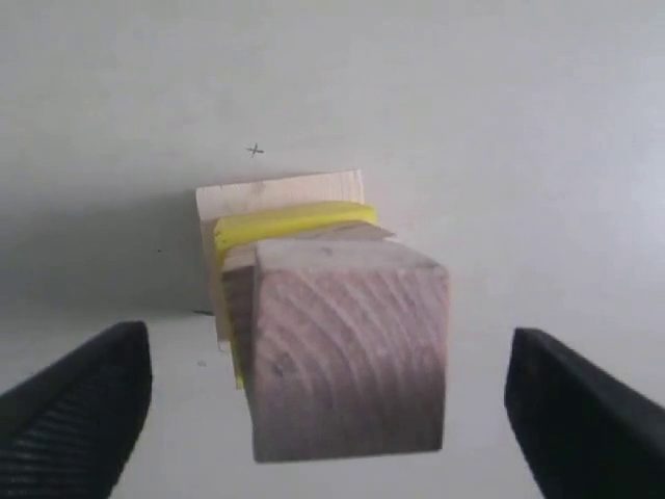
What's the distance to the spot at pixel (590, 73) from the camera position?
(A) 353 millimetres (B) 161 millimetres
A
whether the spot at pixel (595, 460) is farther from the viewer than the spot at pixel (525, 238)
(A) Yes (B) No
B
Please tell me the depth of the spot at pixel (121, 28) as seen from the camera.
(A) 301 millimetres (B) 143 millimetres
A
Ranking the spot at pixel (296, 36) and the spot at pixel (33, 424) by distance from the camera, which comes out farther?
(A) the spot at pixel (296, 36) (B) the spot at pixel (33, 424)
A
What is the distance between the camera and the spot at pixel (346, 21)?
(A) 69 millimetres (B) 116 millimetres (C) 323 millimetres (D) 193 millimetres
C
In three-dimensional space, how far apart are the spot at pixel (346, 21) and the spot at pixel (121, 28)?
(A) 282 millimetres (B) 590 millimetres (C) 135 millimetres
C
